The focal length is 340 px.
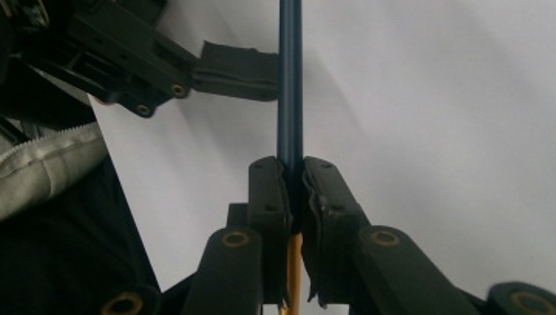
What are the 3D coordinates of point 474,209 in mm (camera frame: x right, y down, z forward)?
(83, 22, 145)

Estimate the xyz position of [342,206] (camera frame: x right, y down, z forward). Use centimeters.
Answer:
(1.4, 1.1, 7.7)

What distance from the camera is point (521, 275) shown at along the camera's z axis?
0.14 metres

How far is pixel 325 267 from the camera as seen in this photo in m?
0.08

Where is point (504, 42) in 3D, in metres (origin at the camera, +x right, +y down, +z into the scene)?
(0.097, -0.049, 0.149)

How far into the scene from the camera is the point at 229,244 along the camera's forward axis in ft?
0.22

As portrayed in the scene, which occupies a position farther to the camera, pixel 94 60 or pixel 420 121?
pixel 420 121

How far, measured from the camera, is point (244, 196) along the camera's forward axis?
17.7 centimetres

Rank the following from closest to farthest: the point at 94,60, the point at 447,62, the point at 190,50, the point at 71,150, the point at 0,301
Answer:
the point at 94,60
the point at 447,62
the point at 190,50
the point at 0,301
the point at 71,150

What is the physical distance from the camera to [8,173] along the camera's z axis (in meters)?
0.28

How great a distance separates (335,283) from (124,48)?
0.360 ft

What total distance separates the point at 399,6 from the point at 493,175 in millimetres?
88

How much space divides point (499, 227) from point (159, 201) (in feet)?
0.55

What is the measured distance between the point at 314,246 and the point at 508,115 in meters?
0.11

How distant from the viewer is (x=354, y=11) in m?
0.17

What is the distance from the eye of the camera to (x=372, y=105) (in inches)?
6.40

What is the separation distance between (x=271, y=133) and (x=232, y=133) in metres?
0.02

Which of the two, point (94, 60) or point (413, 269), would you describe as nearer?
point (413, 269)

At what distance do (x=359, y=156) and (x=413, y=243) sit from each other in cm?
9.5

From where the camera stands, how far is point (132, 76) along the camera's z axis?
14.0 centimetres

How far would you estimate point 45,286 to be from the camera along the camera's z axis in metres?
0.26

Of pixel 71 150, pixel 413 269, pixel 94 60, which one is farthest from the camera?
pixel 71 150

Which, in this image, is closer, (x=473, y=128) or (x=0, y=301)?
(x=473, y=128)
